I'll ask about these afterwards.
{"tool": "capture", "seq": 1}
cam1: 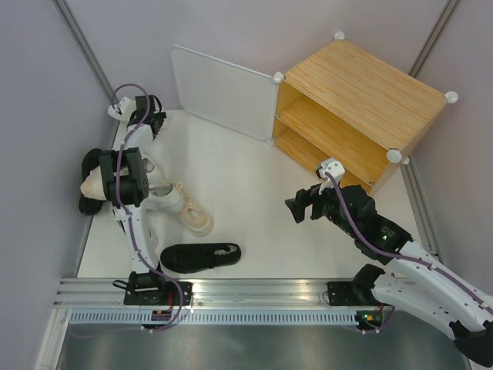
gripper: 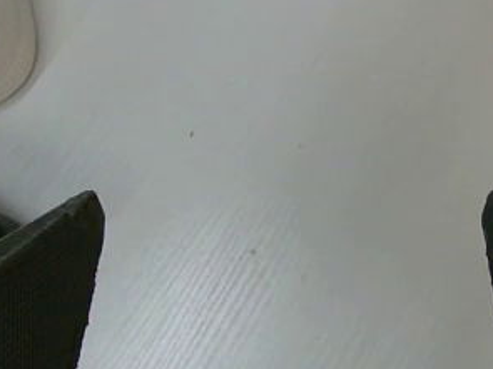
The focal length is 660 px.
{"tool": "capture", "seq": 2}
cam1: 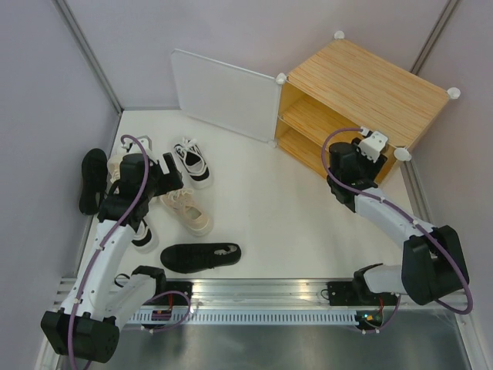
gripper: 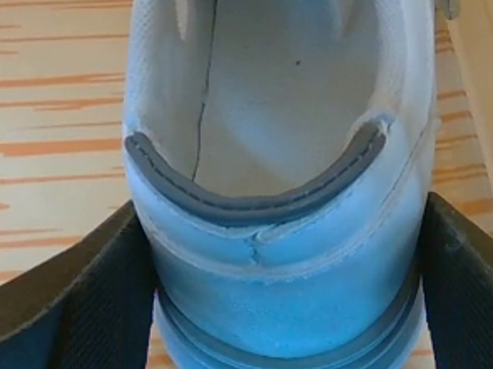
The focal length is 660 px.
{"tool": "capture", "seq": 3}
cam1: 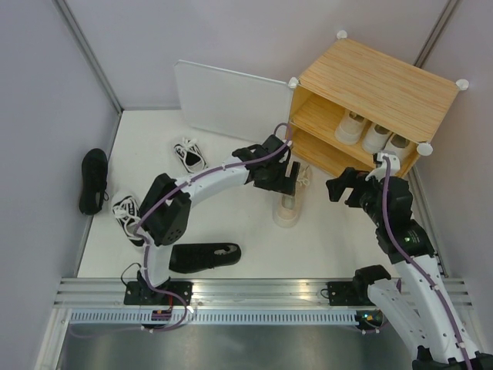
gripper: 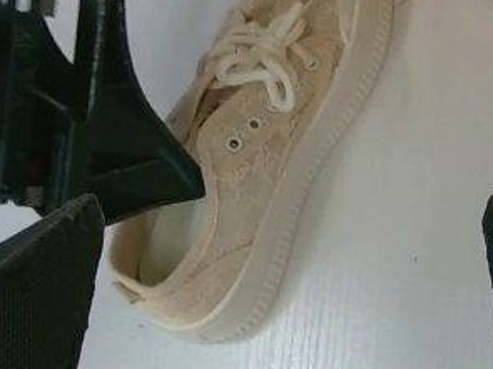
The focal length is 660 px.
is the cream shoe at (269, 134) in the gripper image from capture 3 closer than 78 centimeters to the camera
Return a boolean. true
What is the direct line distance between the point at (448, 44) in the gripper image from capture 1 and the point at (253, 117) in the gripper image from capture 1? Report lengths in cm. 12.7 centimeters
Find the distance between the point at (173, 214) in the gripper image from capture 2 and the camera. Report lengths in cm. 11.1 centimeters
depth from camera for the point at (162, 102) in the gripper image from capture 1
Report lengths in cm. 41.3 centimeters
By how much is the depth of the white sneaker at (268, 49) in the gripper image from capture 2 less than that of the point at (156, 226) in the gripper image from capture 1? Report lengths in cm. 23.1 centimeters
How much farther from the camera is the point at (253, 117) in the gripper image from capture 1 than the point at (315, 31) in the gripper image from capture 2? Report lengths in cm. 24.0 centimeters
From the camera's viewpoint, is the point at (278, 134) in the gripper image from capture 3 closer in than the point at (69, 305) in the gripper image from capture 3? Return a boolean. false
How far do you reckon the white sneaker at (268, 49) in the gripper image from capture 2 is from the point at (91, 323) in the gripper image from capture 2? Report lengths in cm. 8.9 centimeters
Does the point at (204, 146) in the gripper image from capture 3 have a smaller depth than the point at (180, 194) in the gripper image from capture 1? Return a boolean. true
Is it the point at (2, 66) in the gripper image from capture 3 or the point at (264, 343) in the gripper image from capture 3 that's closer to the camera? the point at (2, 66) in the gripper image from capture 3
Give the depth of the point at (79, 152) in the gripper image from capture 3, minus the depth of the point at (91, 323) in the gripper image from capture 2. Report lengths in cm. 17.1 centimeters
